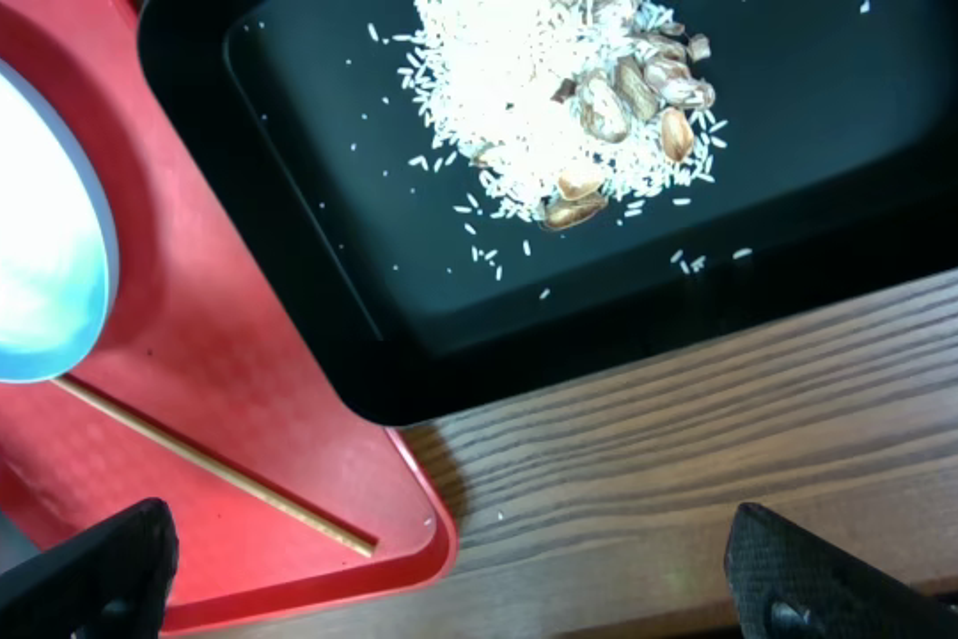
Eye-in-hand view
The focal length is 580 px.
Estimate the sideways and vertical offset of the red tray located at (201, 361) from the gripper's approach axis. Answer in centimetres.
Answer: 13.4 centimetres left / 7.7 centimetres down
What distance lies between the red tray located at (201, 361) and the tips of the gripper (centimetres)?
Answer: About 25.1 centimetres
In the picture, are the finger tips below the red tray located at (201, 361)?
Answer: Yes
